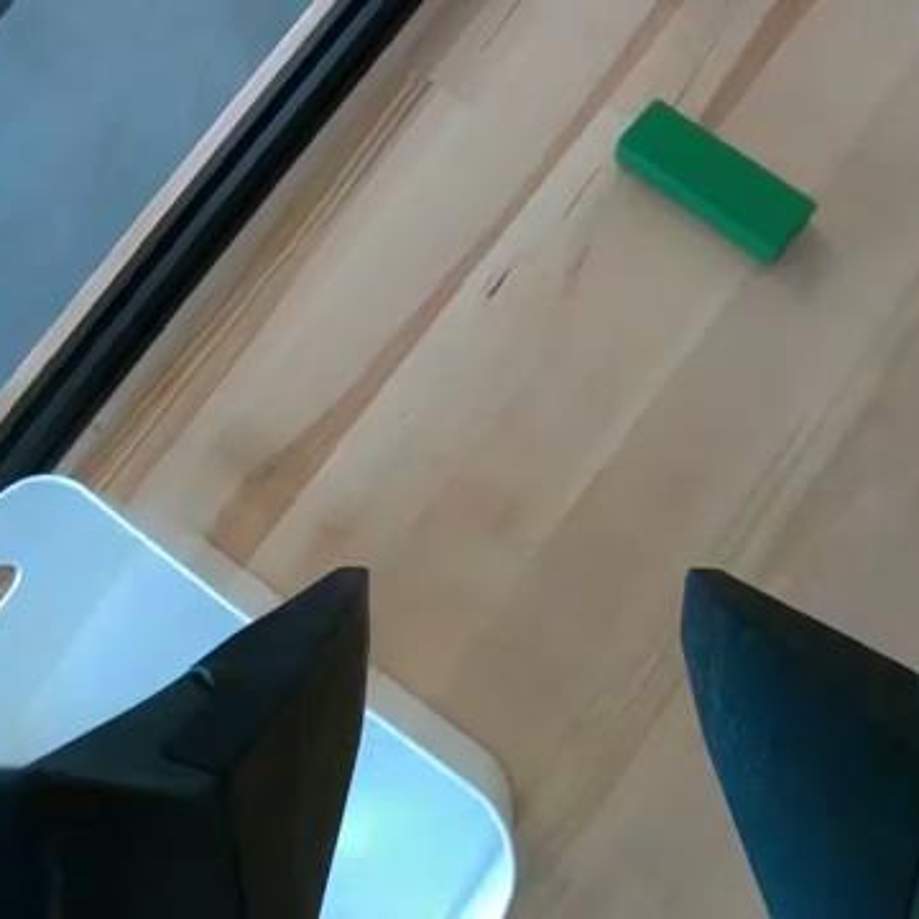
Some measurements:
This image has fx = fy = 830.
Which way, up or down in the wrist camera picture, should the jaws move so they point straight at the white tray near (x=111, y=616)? Looks like down.
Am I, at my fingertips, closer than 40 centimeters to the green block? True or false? True
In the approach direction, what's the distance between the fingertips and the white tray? 19.0 centimeters ahead.
